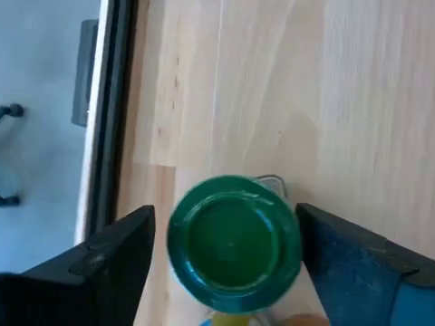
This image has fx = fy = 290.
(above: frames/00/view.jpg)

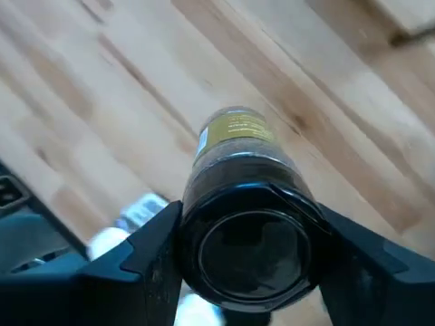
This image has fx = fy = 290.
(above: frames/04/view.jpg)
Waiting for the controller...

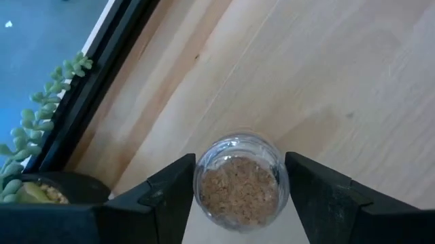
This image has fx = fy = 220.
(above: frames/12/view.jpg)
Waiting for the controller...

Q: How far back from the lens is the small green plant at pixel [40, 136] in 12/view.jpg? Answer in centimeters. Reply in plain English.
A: The small green plant at pixel [40, 136] in 12/view.jpg is at a depth of 18.7 centimetres.
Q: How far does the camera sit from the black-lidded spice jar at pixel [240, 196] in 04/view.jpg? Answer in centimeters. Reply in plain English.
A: The black-lidded spice jar at pixel [240, 196] in 04/view.jpg is at a depth of 8.0 centimetres.
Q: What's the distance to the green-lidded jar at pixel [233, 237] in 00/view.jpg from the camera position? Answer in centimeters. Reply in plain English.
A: The camera is separated from the green-lidded jar at pixel [233, 237] in 00/view.jpg by 9.2 centimetres.
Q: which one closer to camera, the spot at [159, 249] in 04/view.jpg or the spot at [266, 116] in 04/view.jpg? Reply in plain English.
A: Checking the spot at [159, 249] in 04/view.jpg against the spot at [266, 116] in 04/view.jpg, the one with less depth is the spot at [159, 249] in 04/view.jpg.
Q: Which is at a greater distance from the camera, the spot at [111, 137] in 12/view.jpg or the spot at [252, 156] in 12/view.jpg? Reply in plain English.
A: Between the spot at [111, 137] in 12/view.jpg and the spot at [252, 156] in 12/view.jpg, the one lying at greater depth is the spot at [111, 137] in 12/view.jpg.
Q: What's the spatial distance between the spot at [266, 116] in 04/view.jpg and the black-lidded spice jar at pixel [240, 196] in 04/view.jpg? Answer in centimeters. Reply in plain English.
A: From the spot at [266, 116] in 04/view.jpg to the black-lidded spice jar at pixel [240, 196] in 04/view.jpg it is 24.2 centimetres.
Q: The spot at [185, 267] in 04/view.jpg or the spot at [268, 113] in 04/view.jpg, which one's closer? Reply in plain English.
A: Out of the spot at [268, 113] in 04/view.jpg and the spot at [185, 267] in 04/view.jpg, closest to the camera is the spot at [185, 267] in 04/view.jpg.
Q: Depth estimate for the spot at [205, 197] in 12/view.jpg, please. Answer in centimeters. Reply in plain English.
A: The spot at [205, 197] in 12/view.jpg appears at a camera distance of 8.8 centimetres.
